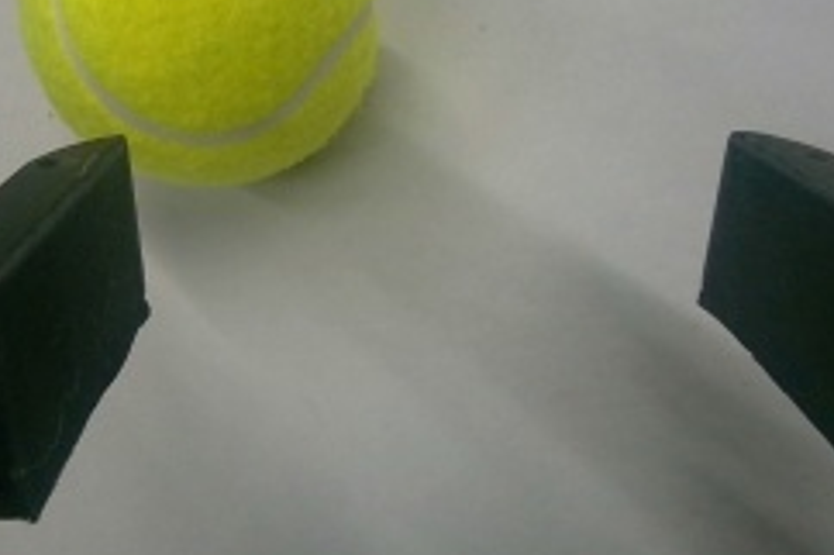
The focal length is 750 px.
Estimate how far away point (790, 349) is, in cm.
8.3
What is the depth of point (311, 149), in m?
0.138
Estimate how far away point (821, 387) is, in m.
0.079
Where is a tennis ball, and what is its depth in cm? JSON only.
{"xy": [201, 1], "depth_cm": 11.2}
